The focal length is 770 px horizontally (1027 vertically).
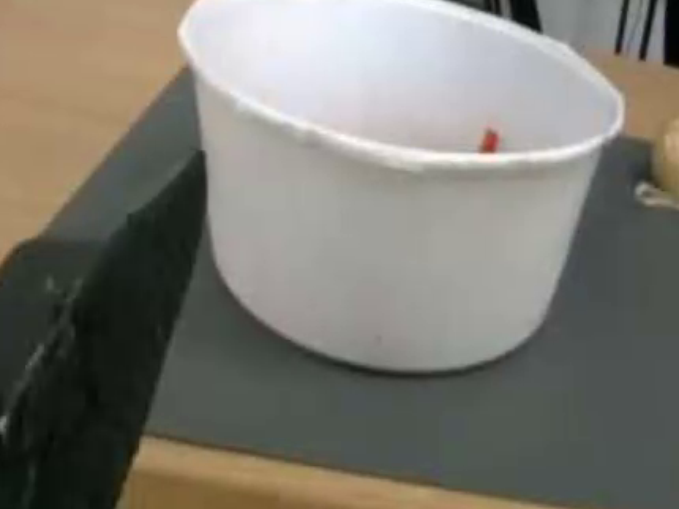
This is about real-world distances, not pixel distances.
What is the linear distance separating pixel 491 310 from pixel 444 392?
0.036 metres

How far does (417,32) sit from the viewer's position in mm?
496

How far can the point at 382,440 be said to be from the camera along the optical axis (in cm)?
32.8

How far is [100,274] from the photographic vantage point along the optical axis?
98mm

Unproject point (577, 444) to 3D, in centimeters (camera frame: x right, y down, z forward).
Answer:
(10.7, 6.4, 33.6)

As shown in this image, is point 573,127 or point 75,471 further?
point 573,127

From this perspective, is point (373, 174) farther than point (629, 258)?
No

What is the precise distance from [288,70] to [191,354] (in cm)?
17.0

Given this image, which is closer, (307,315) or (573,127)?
(307,315)

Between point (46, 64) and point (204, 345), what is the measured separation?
1.064 feet

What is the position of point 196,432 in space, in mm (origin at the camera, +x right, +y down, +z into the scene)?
(-56, 53, 322)

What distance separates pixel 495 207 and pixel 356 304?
0.068 meters

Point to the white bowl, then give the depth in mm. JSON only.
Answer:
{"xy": [403, 171], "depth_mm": 302}

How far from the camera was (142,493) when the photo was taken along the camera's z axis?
0.315m

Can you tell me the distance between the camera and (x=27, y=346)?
0.286 feet

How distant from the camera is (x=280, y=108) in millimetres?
471

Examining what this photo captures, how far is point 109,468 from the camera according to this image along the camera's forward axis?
102 mm

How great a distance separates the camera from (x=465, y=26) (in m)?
0.489
